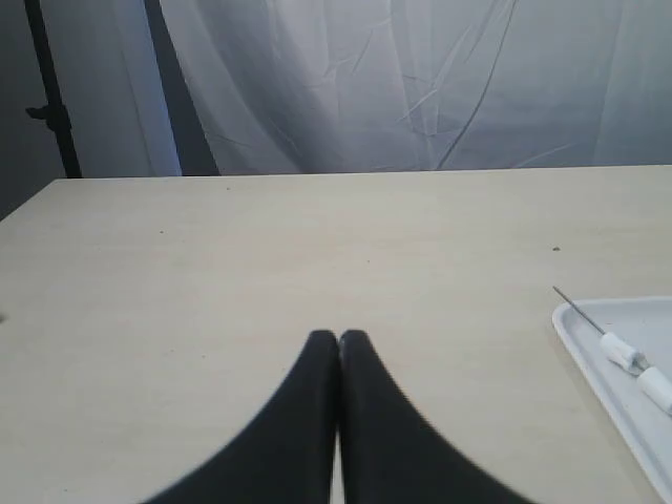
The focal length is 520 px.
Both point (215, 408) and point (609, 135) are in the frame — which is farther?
point (609, 135)

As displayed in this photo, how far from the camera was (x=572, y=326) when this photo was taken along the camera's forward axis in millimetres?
397

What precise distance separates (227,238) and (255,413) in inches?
9.50

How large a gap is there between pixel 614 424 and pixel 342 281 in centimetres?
23.1

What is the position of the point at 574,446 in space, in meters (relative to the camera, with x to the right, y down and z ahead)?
(0.142, 0.130, 0.310)

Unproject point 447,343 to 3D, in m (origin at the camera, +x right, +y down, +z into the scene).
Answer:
(0.085, 0.087, 0.391)

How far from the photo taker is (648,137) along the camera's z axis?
73.5cm

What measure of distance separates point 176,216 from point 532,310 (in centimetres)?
39.4

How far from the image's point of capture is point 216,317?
43.0 cm

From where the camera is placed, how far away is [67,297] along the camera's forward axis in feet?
1.529

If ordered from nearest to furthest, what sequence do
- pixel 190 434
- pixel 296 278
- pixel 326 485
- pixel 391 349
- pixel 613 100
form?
pixel 326 485, pixel 190 434, pixel 391 349, pixel 296 278, pixel 613 100

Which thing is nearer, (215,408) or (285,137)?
(215,408)

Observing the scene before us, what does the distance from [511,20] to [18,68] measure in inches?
28.07

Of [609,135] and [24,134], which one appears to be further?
[24,134]

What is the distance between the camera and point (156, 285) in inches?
18.73

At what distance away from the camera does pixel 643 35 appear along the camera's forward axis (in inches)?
26.13

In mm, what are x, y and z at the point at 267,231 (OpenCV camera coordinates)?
(-73, 4, 557)

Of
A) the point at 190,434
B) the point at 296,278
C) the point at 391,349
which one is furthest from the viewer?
the point at 296,278

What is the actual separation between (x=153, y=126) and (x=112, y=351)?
0.524 meters

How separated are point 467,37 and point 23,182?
746 millimetres

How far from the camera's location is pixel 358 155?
77.5cm

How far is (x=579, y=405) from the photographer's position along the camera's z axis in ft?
1.104

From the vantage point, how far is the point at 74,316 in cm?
44.1
